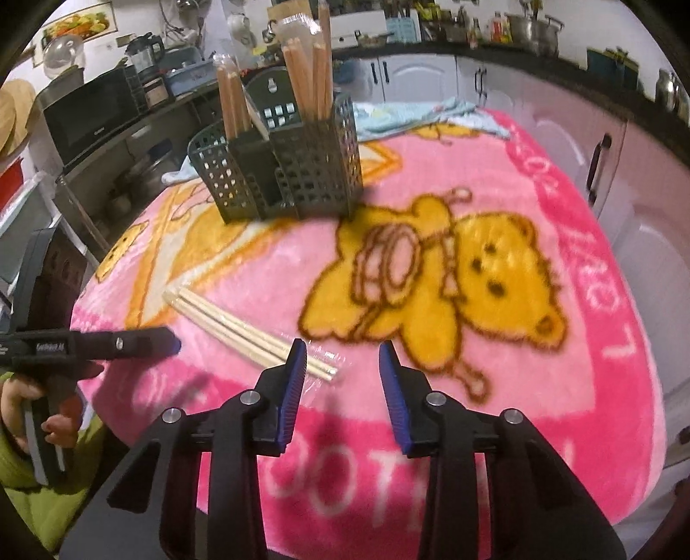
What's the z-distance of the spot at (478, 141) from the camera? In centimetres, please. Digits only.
34.8

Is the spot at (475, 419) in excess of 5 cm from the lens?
Yes.

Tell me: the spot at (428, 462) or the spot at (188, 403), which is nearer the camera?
spot at (428, 462)

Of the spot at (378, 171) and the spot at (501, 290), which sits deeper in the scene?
spot at (378, 171)

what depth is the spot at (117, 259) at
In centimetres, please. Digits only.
34.7

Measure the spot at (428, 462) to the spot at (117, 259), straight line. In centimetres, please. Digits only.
52.6

